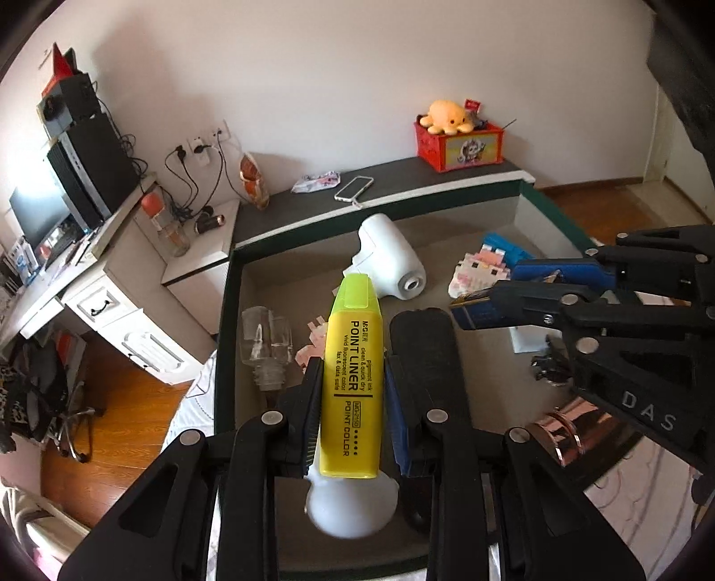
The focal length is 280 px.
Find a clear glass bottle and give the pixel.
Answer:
[266,344]

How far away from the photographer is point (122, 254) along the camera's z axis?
0.619 meters

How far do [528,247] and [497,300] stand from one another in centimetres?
16.2

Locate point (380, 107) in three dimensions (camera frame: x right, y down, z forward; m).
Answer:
(0.117, -0.730, 0.893)

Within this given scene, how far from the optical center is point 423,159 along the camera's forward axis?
1.031 meters

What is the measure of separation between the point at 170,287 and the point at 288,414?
96.5 cm

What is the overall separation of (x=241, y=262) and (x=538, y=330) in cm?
22.9

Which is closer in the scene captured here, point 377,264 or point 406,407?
point 406,407

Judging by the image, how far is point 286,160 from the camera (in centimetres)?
98.3

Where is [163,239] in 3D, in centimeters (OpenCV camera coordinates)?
(-66.6, -19.4, 80.3)

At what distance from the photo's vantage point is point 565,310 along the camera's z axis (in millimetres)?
75

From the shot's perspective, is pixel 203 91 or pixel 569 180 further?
pixel 569 180

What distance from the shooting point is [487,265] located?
186mm

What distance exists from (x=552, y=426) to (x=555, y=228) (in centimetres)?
16.8

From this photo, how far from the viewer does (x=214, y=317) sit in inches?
39.03

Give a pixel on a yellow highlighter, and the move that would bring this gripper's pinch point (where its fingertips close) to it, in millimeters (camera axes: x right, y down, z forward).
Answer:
[355,376], offset (2, -2, -24)

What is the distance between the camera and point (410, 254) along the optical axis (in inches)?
7.32

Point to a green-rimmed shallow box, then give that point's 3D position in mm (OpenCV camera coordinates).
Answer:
(231, 288), at (-87, -4, 190)

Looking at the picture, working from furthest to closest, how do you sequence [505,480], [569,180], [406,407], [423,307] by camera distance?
[569,180] → [423,307] → [406,407] → [505,480]

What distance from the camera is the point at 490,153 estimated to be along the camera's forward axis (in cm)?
90.0
